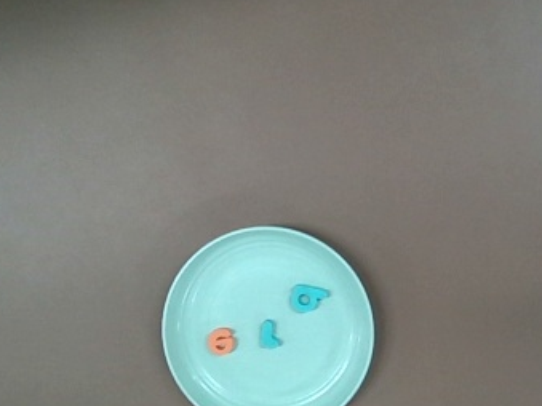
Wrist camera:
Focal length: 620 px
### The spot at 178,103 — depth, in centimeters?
around 60.2 centimeters

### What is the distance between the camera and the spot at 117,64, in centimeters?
around 60.8 centimeters

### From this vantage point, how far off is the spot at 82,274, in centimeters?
around 62.3 centimeters

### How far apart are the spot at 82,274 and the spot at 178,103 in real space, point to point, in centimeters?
around 19.4 centimeters

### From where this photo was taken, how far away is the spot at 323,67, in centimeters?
around 58.1 centimeters

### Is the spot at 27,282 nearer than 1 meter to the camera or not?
yes

